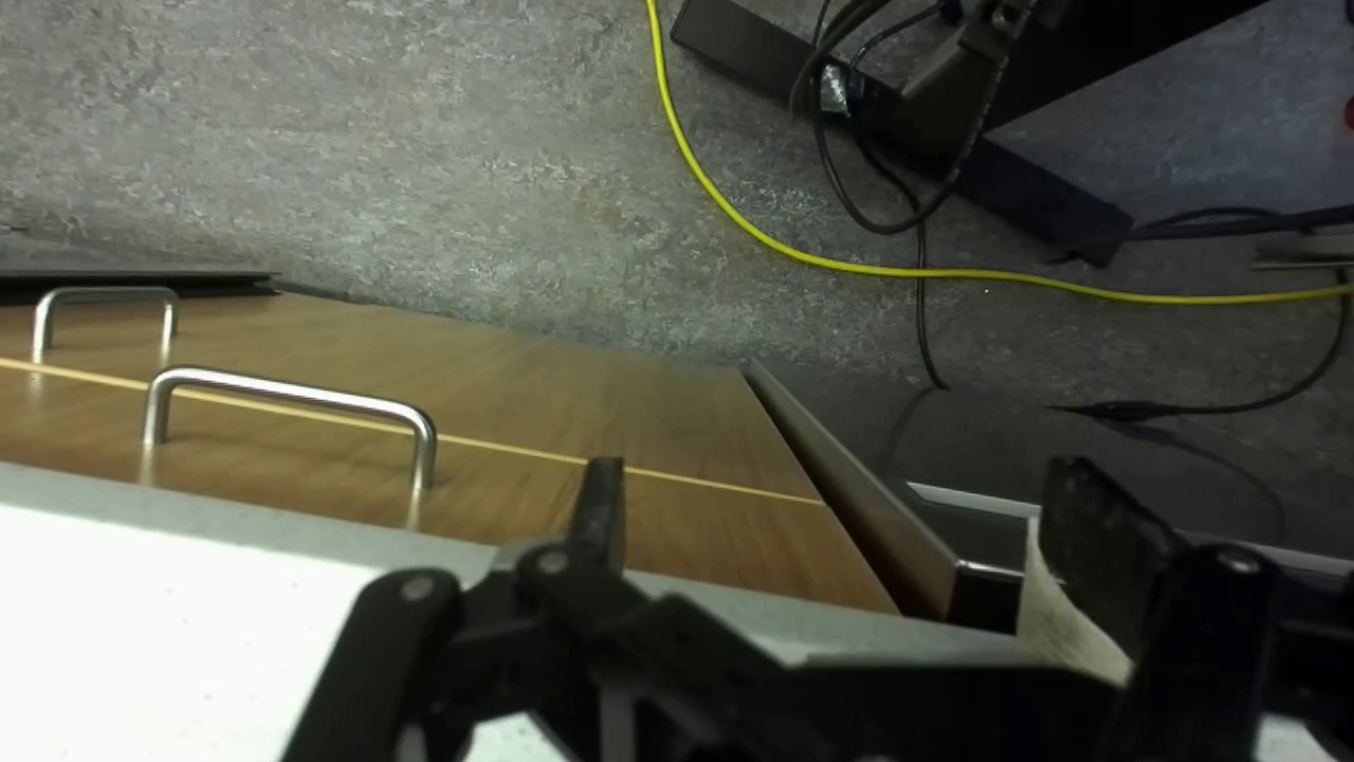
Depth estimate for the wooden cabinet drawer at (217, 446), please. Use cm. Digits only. 29.7
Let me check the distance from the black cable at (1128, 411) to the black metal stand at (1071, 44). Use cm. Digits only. 64.4
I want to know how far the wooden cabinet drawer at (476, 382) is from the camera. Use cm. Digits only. 51.9
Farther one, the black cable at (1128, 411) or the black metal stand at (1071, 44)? black cable
